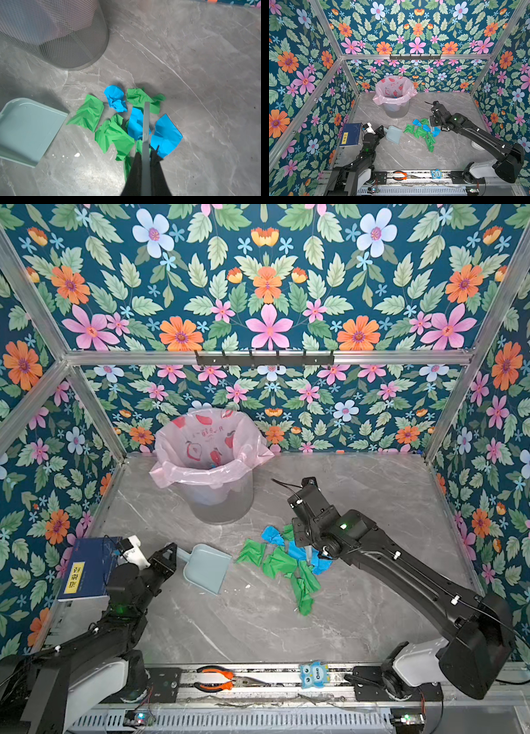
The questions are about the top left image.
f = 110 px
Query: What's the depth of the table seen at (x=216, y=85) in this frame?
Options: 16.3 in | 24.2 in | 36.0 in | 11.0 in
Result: 11.0 in
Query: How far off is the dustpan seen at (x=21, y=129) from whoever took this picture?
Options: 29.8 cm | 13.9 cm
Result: 29.8 cm
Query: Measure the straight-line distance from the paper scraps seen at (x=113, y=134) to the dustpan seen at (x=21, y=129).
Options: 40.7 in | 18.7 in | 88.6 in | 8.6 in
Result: 8.6 in
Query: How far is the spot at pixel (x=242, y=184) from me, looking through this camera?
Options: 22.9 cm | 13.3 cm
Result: 22.9 cm
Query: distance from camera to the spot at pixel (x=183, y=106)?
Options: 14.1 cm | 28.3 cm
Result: 28.3 cm
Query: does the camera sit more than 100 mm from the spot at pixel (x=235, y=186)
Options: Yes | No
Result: Yes
